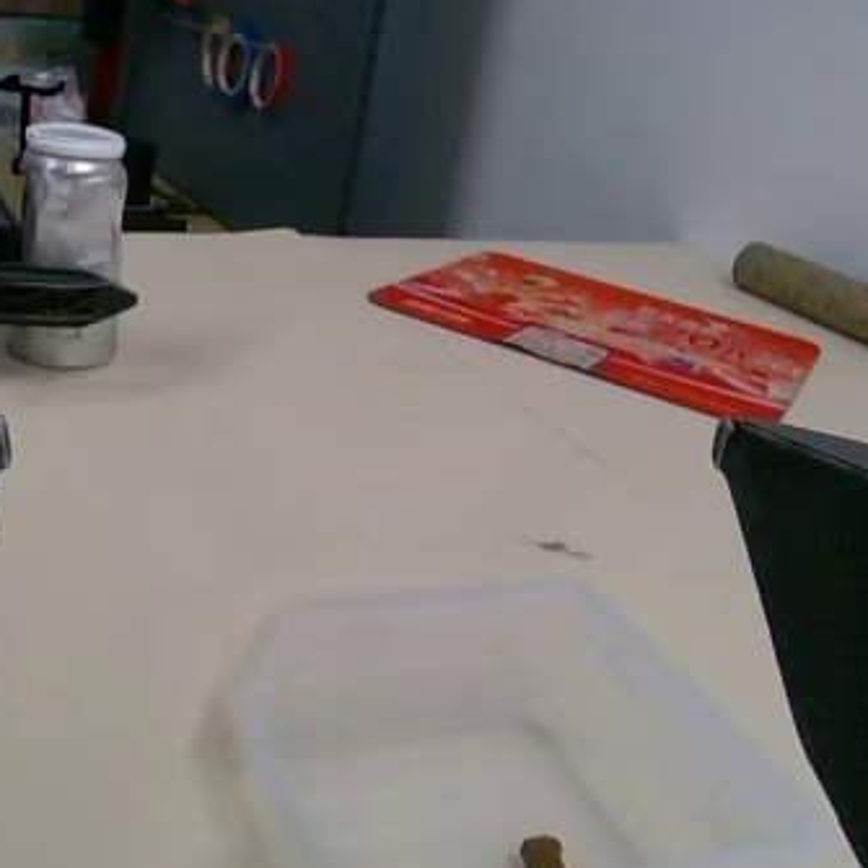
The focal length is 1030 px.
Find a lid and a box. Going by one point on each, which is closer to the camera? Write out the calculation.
Lid: at (71, 141), depth ≈ 47.9 cm
Box: at (423, 731), depth ≈ 29.9 cm
Comparison: 29.9 < 47.9
Closer to the camera: box
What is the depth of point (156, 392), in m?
0.496
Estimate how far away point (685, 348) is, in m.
0.686
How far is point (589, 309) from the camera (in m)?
0.740
